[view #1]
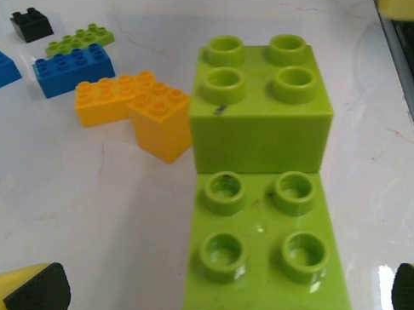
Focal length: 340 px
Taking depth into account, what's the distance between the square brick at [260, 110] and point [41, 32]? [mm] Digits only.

378

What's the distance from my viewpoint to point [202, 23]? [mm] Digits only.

386

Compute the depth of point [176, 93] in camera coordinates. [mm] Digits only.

224

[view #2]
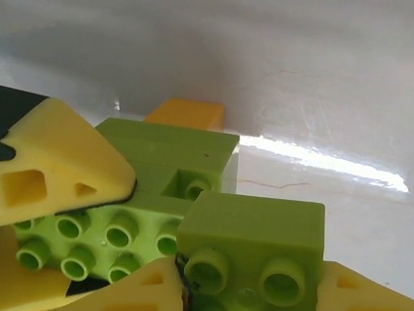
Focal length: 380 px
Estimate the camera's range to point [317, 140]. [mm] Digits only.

202

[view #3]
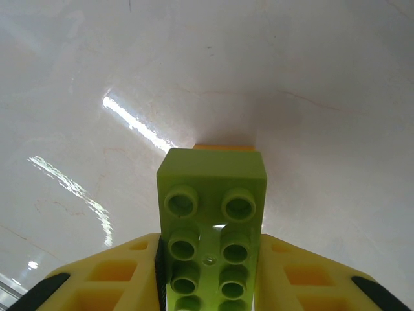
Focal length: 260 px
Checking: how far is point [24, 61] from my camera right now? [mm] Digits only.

131

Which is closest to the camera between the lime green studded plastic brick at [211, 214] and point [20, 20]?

lime green studded plastic brick at [211, 214]

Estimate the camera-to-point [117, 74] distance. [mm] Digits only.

125

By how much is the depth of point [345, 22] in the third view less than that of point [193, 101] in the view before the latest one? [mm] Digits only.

111

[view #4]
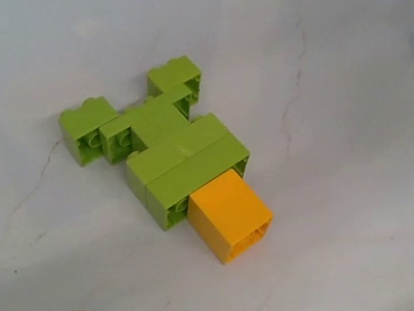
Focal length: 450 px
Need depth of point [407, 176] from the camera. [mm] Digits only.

310

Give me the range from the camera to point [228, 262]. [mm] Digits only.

263

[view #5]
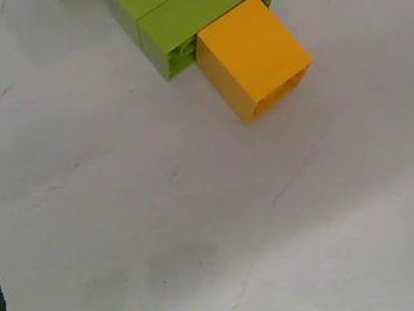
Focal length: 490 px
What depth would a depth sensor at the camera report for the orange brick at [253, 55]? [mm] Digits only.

195

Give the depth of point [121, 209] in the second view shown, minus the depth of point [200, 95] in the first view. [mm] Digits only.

26

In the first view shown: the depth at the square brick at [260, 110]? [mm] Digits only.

87

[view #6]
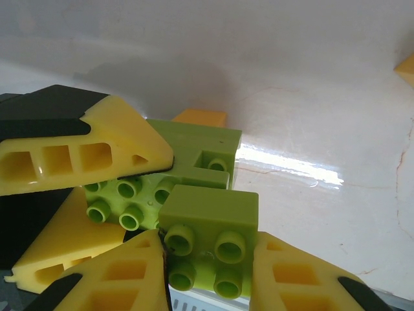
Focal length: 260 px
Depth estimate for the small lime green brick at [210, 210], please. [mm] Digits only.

83

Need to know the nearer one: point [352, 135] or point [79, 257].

point [79, 257]

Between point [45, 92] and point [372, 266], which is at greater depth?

point [372, 266]

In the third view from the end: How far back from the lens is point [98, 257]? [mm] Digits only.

258

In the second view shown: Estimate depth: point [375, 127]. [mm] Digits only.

190

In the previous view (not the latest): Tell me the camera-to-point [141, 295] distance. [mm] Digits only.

205

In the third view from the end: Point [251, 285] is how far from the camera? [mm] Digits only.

257

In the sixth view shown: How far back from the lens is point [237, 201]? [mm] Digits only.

88

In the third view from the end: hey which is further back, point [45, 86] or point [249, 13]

point [249, 13]

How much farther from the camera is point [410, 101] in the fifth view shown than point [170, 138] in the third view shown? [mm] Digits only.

95

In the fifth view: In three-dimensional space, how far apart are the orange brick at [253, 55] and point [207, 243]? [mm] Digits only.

81

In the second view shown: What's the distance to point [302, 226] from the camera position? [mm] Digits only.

85

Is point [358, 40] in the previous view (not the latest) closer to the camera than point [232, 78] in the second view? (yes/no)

No

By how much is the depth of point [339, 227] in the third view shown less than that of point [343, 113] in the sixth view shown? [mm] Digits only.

35

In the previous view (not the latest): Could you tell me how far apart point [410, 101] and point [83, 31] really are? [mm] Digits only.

160

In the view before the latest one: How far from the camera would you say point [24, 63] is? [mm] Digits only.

224

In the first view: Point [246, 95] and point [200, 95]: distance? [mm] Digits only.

13

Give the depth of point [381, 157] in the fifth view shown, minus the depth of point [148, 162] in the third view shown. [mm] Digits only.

80

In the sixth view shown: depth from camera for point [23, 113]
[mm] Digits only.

84

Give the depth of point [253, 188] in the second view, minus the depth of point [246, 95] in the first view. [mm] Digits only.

133

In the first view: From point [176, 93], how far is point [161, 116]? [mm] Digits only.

22

